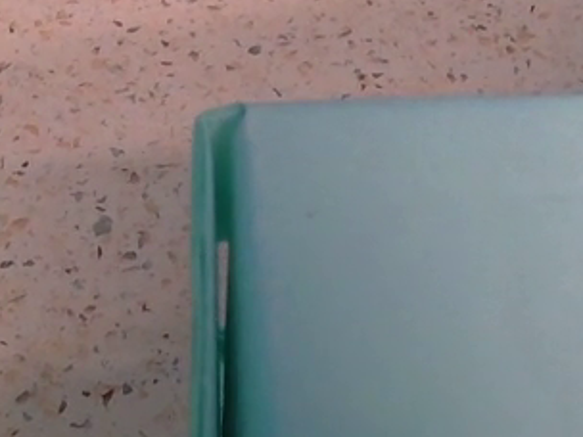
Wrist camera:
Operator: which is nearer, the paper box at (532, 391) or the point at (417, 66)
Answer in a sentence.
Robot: That's the paper box at (532, 391).
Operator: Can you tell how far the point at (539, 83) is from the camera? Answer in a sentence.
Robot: The depth is 197 mm.
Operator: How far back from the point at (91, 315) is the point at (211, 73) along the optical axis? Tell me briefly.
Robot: Something like 37 mm.
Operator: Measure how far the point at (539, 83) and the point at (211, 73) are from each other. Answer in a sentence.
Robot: They're about 82 mm apart.
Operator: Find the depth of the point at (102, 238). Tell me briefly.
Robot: Close to 162 mm.
